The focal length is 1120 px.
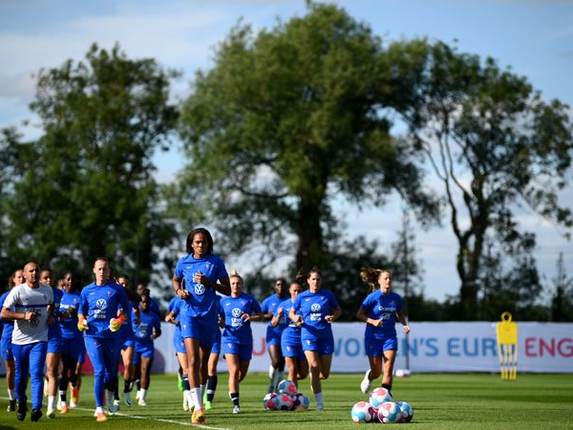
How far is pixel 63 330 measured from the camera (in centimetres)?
1912

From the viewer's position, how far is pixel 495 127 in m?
53.4

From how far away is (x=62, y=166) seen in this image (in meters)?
59.6

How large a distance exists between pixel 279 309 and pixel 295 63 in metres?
30.6

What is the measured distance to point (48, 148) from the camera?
2376 inches

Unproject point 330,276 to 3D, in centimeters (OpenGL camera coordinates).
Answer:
(220, -305, -5552)

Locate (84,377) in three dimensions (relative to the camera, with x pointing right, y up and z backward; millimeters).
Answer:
(-6395, -5155, -35491)

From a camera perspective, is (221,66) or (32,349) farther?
(221,66)

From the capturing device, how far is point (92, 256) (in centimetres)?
5900

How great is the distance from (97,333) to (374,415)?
429cm

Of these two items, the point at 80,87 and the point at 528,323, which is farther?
the point at 80,87

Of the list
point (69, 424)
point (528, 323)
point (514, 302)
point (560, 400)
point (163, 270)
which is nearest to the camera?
point (69, 424)

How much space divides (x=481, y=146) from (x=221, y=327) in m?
37.1

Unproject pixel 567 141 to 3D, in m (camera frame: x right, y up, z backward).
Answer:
(13.30, 3.45, -52.92)

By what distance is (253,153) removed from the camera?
52.1 meters

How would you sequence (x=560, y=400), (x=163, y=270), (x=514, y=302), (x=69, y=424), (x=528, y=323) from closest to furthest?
(x=69, y=424), (x=560, y=400), (x=528, y=323), (x=514, y=302), (x=163, y=270)

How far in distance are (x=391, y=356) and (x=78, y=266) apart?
41.7m

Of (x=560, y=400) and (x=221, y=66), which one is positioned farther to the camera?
(x=221, y=66)

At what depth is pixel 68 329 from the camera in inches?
753

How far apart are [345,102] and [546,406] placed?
32374 millimetres

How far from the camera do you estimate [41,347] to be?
16.2 m

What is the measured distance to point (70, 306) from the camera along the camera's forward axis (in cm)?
1857

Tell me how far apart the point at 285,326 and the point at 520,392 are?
670cm
